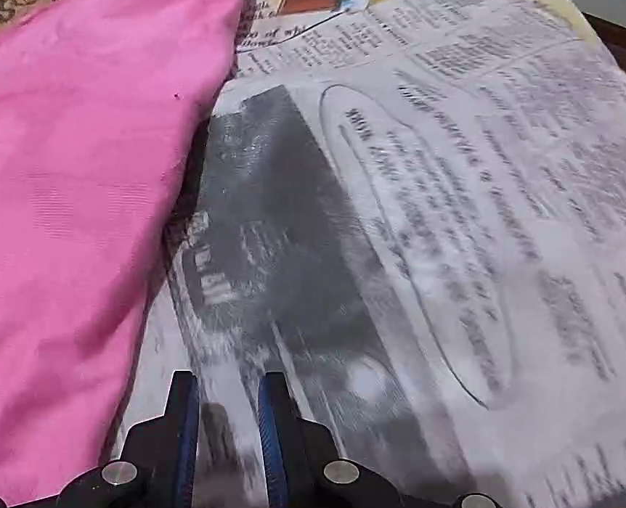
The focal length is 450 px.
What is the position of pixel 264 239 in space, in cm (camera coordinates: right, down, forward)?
(-1.7, -0.5, 15.8)

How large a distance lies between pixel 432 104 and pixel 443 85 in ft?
0.05

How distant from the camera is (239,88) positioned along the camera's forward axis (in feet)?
0.60

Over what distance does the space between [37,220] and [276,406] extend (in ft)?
0.38

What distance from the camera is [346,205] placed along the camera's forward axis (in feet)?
0.51

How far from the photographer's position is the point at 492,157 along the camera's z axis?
5.92 inches

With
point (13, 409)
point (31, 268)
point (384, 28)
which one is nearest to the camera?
point (13, 409)

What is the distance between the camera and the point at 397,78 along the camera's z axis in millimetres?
184

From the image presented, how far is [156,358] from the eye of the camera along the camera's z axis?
0.14 meters

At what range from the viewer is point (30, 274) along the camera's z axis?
0.13 metres

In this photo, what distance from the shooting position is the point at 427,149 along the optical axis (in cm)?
15.6

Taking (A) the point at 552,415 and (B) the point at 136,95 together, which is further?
(B) the point at 136,95

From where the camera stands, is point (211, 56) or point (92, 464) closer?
point (92, 464)

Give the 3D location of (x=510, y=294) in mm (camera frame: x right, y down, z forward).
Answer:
(64, 12, 134)

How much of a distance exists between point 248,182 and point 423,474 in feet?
0.39

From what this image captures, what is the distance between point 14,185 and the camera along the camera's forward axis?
15.4 centimetres

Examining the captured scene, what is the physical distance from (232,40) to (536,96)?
0.14 metres

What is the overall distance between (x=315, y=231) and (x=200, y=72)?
9.0cm

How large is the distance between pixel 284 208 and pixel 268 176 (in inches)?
0.59

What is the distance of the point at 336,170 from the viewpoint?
0.524 ft

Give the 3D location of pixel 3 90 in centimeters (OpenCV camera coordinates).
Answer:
(-16.5, -9.6, 19.2)

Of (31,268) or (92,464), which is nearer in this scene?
(92,464)

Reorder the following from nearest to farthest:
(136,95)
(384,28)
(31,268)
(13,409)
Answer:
(13,409) < (31,268) < (136,95) < (384,28)
